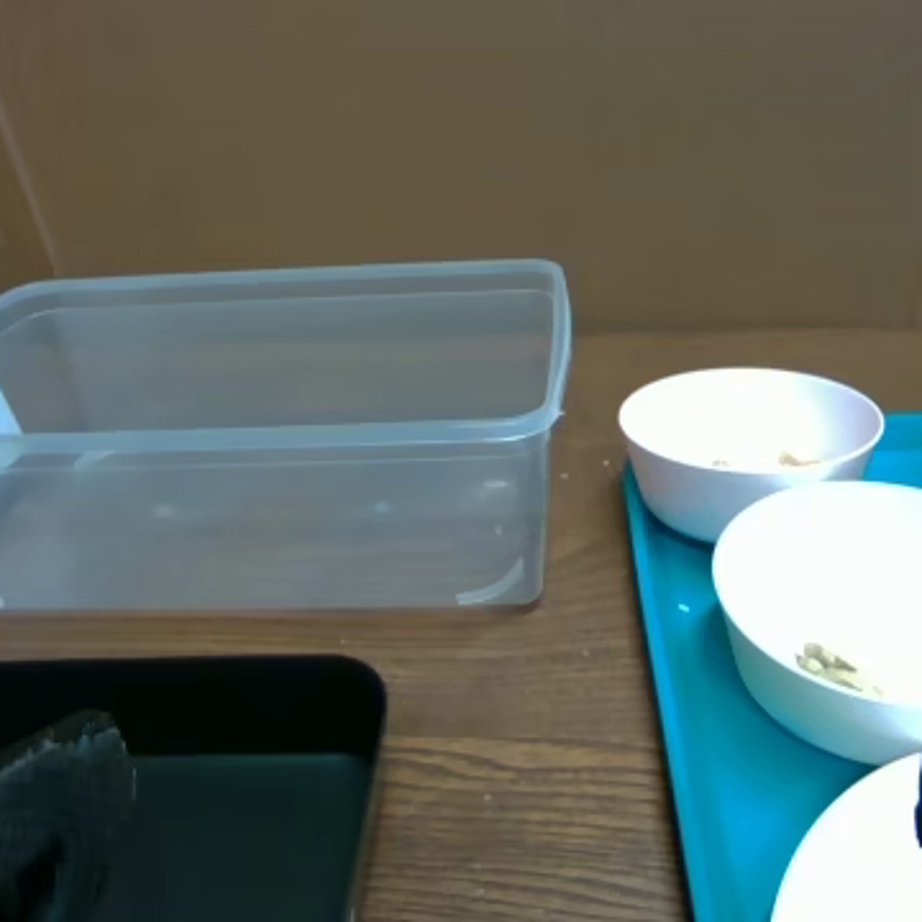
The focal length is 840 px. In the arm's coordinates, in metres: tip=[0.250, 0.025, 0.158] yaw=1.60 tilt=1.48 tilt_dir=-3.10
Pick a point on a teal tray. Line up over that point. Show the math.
Teal tray: pixel (756, 779)
Spot straight below the gripper: below the image
Offset right in the image ≈ 0.071 m
Offset up in the image ≈ 0.121 m
Image right, in the arm's axes = (cos(yaw), sin(yaw)) = (cos(1.60), sin(1.60)) = (-0.029, 1.000)
Image up, in the arm's axes = (-sin(yaw), cos(yaw)) = (-1.000, -0.029)
Move = offset right * image right + offset up * image up = 0.071 * (-0.029, 1.000) + 0.121 * (-1.000, -0.029) = (-0.123, 0.067) m
Target = tip + move = (0.250, 0.025) + (-0.123, 0.067) = (0.127, 0.092) m
Distance to move = sqrt((-0.123)^2 + 0.067^2) = 0.140 m
Lined up before moving (within 0.02 m)? 0.140 >= 0.02, so no
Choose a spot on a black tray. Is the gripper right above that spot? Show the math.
Black tray: pixel (249, 728)
Spot straight below the gripper: below the image
Offset right in the image ≈ -0.105 m
Offset up in the image ≈ 0.139 m
Image right, in the arm's axes = (cos(yaw), sin(yaw)) = (cos(1.60), sin(1.60)) = (-0.029, 1.000)
Image up, in the arm's axes = (-sin(yaw), cos(yaw)) = (-1.000, -0.029)
Move = offset right * image right + offset up * image up = -0.105 * (-0.029, 1.000) + 0.139 * (-1.000, -0.029) = (-0.136, -0.109) m
Target = tip + move = (0.250, 0.025) + (-0.136, -0.109) = (0.114, -0.084) m
Distance to move = sqrt((-0.136)^2 + (-0.109)^2) = 0.174 m
Lined up (within 0.02 m)? 0.174 >= 0.02, so no
